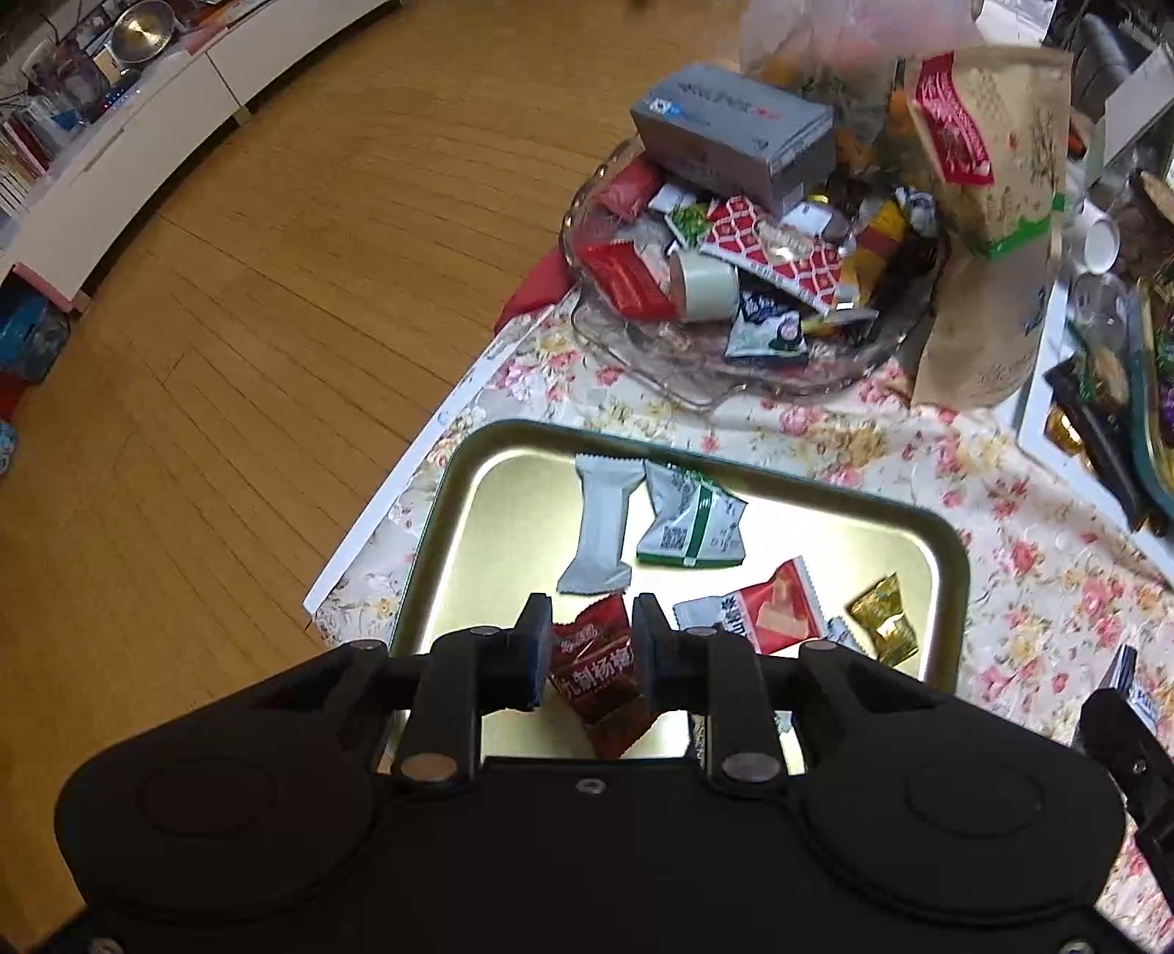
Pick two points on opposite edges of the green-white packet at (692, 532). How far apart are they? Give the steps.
Real size ≈ 4.9 cm
Opposite edges: (689, 567), (698, 473)
Size in pixels = √((698 - 689)² + (567 - 473)²) = 94 px
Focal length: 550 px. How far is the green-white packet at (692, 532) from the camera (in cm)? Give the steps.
Distance from the camera = focal length · real size / size in pixels = 550 · 4.9 / 94 = 28.7 cm
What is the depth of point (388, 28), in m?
1.171
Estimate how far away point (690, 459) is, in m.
0.293
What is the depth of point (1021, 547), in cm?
27.5
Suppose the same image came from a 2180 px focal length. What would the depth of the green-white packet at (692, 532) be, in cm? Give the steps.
Distance from the camera = focal length · real size / size in pixels = 2180 · 4.9 / 94 = 113.6 cm
